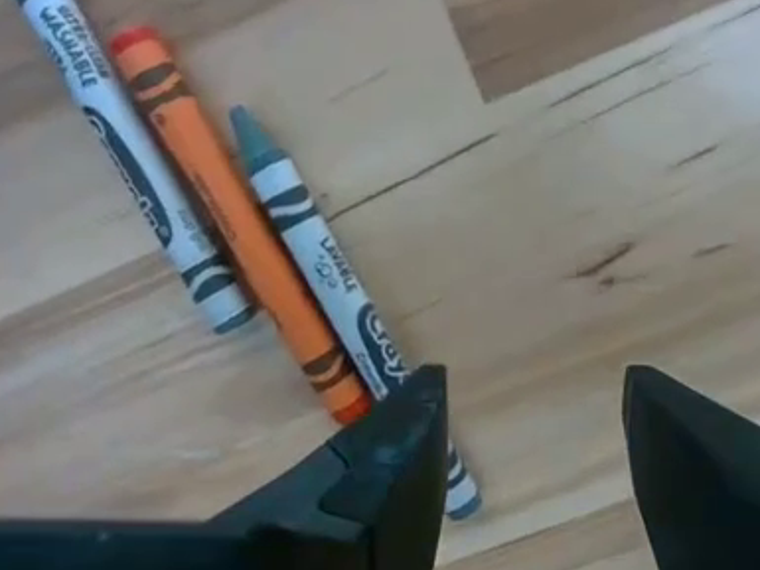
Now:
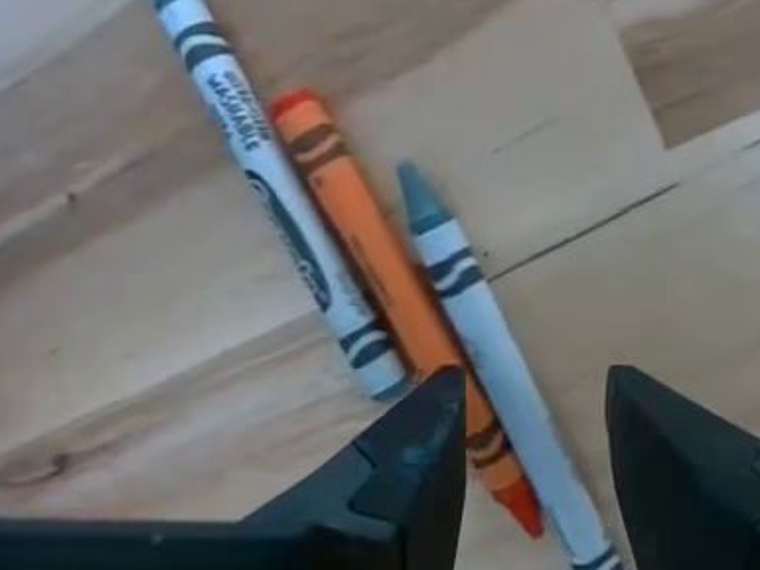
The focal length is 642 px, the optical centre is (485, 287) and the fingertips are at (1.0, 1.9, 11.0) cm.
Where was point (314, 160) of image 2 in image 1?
[156, 98]
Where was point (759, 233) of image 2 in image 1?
[563, 180]
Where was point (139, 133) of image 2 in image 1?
out of view
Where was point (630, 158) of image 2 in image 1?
[453, 111]
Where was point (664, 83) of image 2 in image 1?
[482, 43]
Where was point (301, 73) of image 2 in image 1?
[140, 13]
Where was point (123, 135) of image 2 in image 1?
out of view
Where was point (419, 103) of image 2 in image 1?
[259, 50]
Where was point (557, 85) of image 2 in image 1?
[389, 40]
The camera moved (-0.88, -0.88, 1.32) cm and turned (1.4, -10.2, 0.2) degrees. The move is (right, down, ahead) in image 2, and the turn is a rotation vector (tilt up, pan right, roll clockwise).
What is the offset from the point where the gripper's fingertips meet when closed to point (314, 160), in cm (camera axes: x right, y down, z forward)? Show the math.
Match in image 1: (156, 98)
Lens distortion: small
With the camera's turn undone = (156, 98) rotated by (-1.4, 10.2, -0.2) degrees = (291, 128)
Disparity in y = 128 - 160 = -32 px
Pixels from centre = 128 - 287 = -159 px
Depth = (focal length * move down - pixels from centre * move ahead) / disparity = (642 * (-0.88) - (-159) * 1.32) / (-32) = (-564.96 - (-209.88)) / (-32) = -355.08 / (-32) = 11.1 cm
Right of the camera = (x - centre x) * depth / focal length = (314 - 485) * 11.1 / 642 = -3.0 cm
Down from the camera = (y - centre y) * depth / focal length = (160 - 287) * 11.1 / 642 = -2.2 cm
From the fingertips = (right, down, depth) - fingertips = (-3.0, -2.2, 11.1) - (1.0, 1.9, 11.0) = (-4.0, -4.1, 0.1) cm
Is that point where the fingertips would close? no
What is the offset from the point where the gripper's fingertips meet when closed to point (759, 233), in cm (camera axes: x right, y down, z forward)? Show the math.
Match in image 1: (563, 180)
Lens distortion: small
With the camera's turn undone = (563, 180) rotated by (-1.4, 10.2, -0.2) degrees = (682, 192)
Disparity in x = 682 - 759 = -77 px
Pixels from centre = 682 - 485 = 197 px
Depth = (focal length * move right - pixels from centre * move ahead) / disparity = (642 * (-0.88) - 197 * 1.32) / (-77) = (-564.96 - 260.04) / (-77) = -825 / (-77) = 10.7 cm
Right of the camera = (x - centre x) * depth / focal length = (759 - 485) * 10.7 / 642 = 4.6 cm
Down from the camera = (y - centre y) * depth / focal length = (233 - 287) * 10.7 / 642 = -0.9 cm
From the fingertips = (right, down, depth) - fingertips = (4.6, -0.9, 10.7) - (1.0, 1.9, 11.0) = (3.6, -2.8, -0.3) cm
Is that point where the fingertips would close? no
